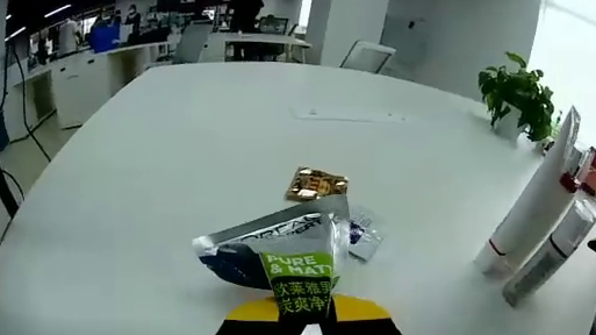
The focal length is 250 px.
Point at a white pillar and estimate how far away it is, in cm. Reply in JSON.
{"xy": [350, 4], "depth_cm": 218.9}
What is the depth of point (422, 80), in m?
2.713
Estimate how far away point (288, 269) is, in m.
0.106
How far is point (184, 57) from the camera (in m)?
1.566
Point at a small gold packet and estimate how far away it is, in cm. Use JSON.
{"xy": [310, 184], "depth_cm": 28.4}
